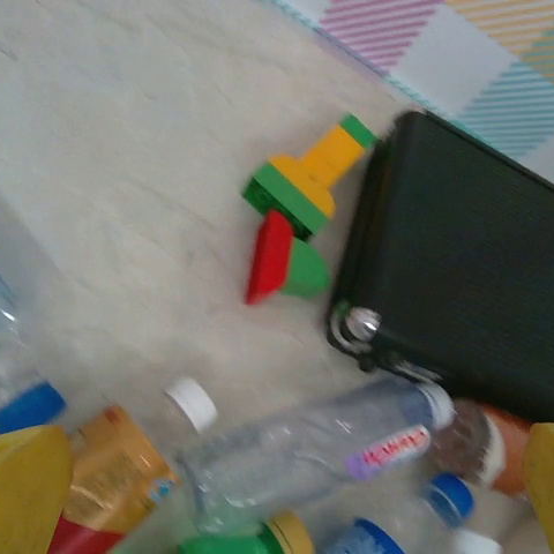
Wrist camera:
### From the viewpoint of someone standing in front of the camera but facing toward the lens, on which side, left or right, does the orange-label bottle at (114, 479) sit relative to the blocks?
right

### If this photo were mirrored left-to-right, would the orange-label bottle at (114, 479) appear on the right or left of the blocks?
right

### Leaving out the nearer of the blocks and the orange-label bottle at (114, 479) to the camera, is the orange-label bottle at (114, 479) the one left?
no

### Moving your eyes upward from the bottom of the picture, which do you hit first: the orange-label bottle at (114, 479) or the blocks?
the orange-label bottle

